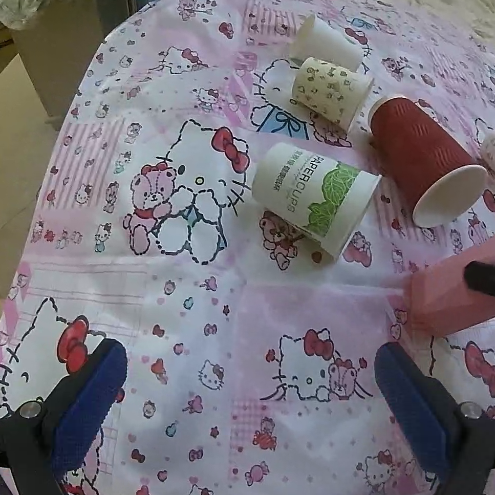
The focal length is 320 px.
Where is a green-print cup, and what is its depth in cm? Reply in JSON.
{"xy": [311, 196], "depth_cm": 20.6}
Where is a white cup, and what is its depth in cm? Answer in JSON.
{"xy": [325, 45], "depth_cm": 31.1}
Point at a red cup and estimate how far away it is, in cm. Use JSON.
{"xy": [425, 165], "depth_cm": 22.8}
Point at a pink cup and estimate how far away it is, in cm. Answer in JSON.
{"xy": [452, 294], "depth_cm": 18.1}
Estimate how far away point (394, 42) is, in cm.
41.7
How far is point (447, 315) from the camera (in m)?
0.19
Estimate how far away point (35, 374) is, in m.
0.18
